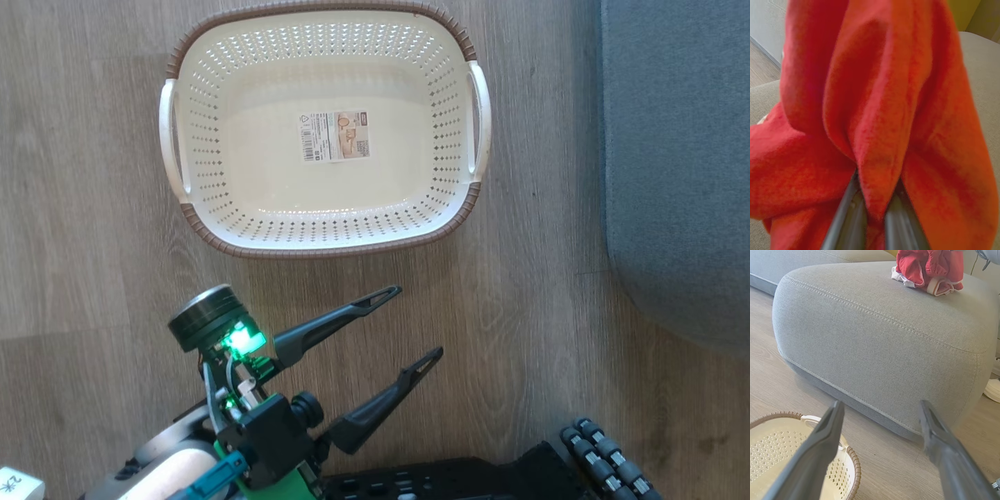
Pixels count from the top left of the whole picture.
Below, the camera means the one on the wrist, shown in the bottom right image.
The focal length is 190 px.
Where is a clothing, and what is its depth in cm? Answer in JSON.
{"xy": [930, 268], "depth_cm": 39.4}
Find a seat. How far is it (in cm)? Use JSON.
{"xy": [880, 339], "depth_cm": 38.8}
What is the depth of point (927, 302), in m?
0.418
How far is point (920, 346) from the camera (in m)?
0.366
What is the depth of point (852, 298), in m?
0.400
